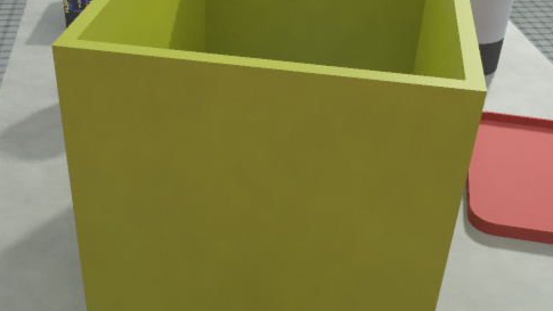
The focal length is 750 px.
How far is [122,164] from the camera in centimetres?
38.4

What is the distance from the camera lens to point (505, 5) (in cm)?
79.5

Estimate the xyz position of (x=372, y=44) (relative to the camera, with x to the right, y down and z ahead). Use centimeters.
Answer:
(8.1, -9.4, 64.4)

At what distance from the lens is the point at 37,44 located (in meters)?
0.847

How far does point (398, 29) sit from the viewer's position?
24.93 inches

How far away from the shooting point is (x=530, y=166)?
0.682 metres

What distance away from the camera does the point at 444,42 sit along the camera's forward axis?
1.466 ft

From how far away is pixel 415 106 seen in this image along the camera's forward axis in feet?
1.125

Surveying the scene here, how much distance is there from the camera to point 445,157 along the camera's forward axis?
35.5cm

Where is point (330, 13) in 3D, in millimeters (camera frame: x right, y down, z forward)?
(45, -119, 634)

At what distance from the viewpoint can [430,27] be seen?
1.787 ft
